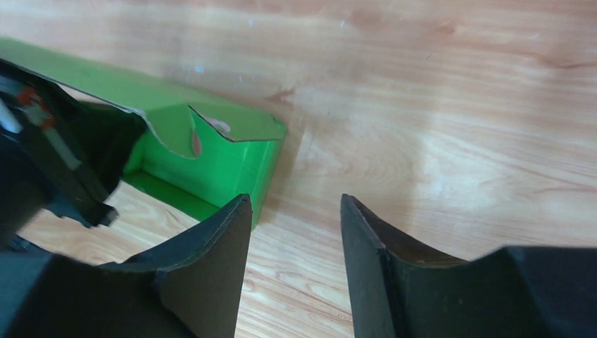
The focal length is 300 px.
Input: How far ahead of the fingertips, along the gripper's axis, is the bright green thin cardboard box at pixel (198, 182)? I need it in centimeters.
Output: The forward offset of the bright green thin cardboard box at pixel (198, 182) from the gripper's fingertips along the tool axis is 6.3 centimeters.
Input: What lateral offset do the fingertips have to make up to be aligned with the bright green thin cardboard box at pixel (198, 182)? I need it in centimeters.
Output: I need to move sideways to line up with the bright green thin cardboard box at pixel (198, 182), and the move is 7.2 centimeters to the left.
